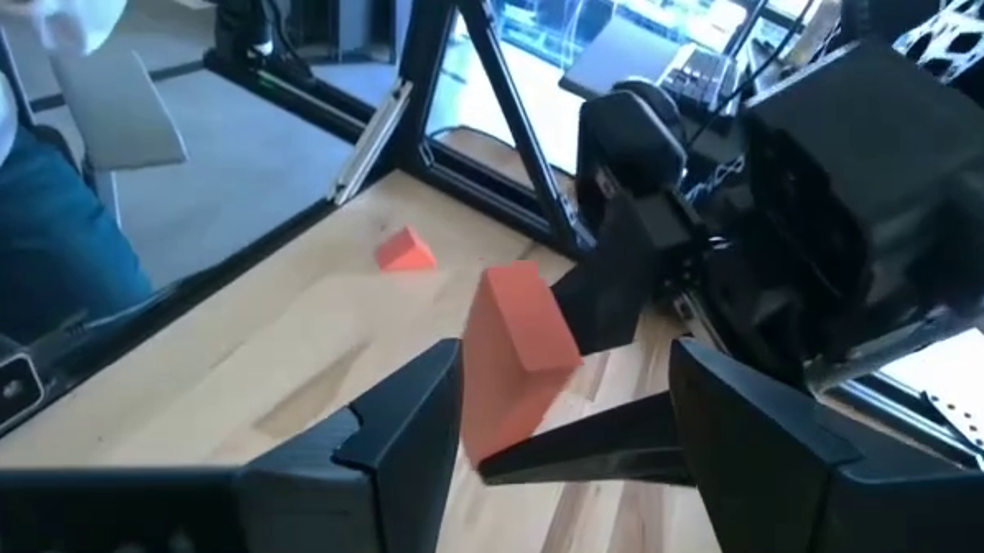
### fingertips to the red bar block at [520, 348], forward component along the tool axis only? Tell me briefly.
I'd say 0.4 inches.

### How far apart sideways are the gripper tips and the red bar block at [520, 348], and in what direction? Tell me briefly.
Approximately 0.4 inches to the left.

